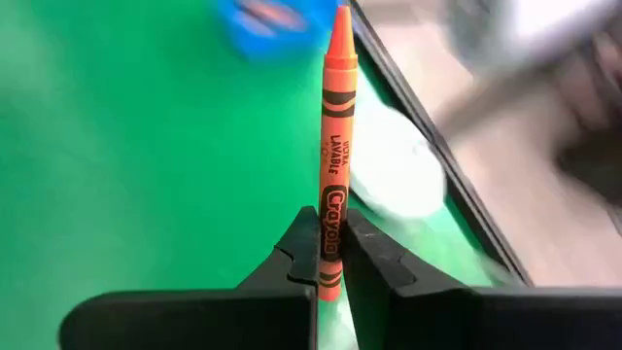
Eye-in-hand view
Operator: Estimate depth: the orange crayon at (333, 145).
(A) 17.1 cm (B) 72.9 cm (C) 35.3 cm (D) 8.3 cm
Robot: D
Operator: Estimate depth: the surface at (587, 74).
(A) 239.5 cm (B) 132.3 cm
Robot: A
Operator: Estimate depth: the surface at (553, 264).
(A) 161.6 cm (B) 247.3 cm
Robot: A
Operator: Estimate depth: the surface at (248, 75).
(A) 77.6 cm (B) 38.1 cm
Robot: B
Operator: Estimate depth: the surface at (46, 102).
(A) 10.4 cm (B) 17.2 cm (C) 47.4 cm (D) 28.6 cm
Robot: D
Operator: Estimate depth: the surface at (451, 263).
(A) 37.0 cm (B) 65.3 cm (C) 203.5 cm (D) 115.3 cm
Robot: A
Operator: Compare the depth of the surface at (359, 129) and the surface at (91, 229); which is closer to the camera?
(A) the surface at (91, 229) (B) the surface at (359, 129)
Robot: A
